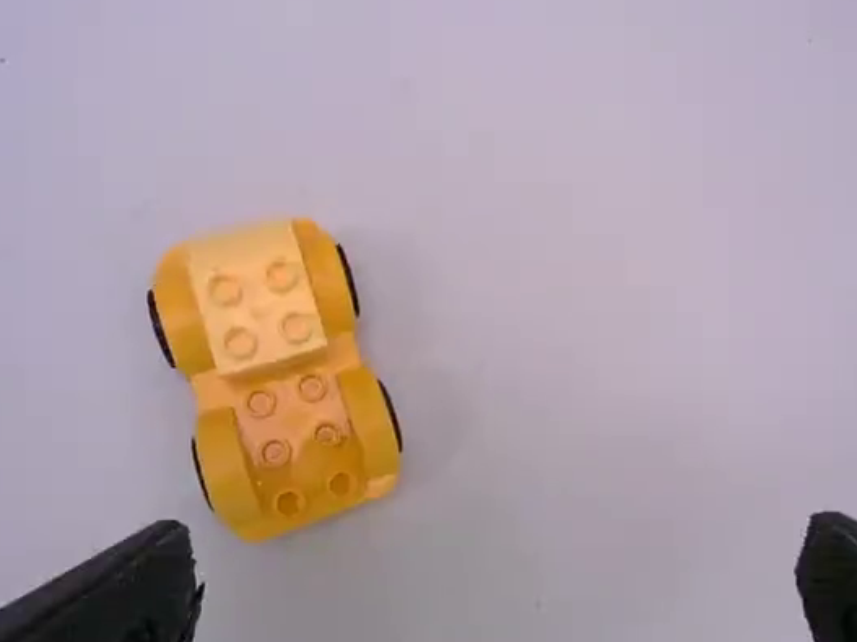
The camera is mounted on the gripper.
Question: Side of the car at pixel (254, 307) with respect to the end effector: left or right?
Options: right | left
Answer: left

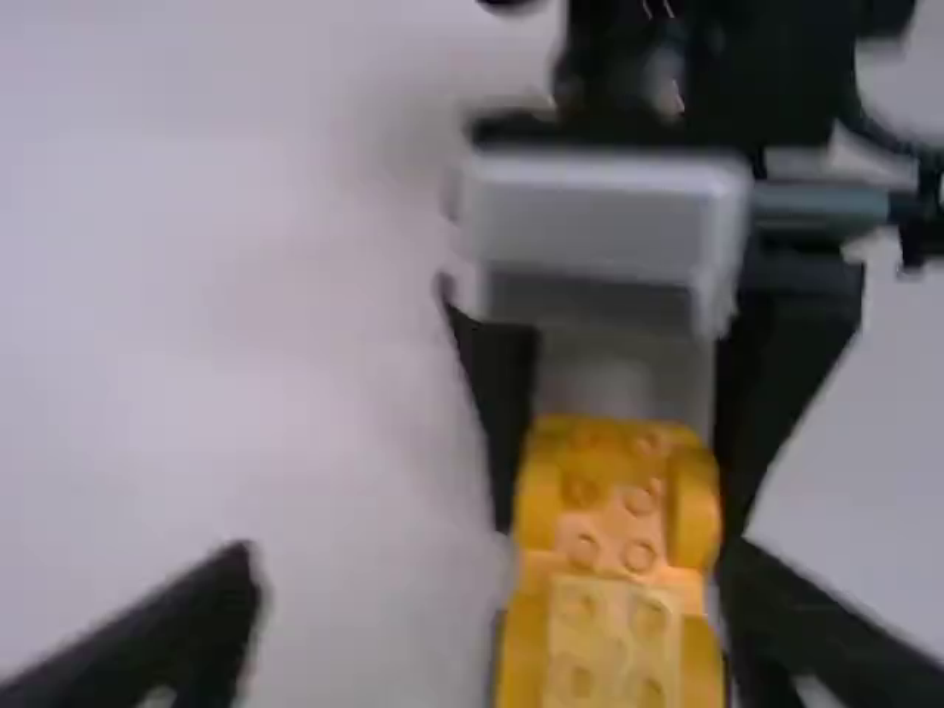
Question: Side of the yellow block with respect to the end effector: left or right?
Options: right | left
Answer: right

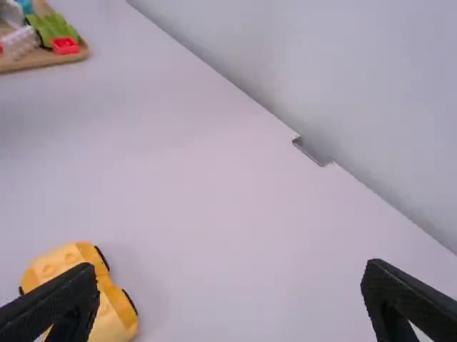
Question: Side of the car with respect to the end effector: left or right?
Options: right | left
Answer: left

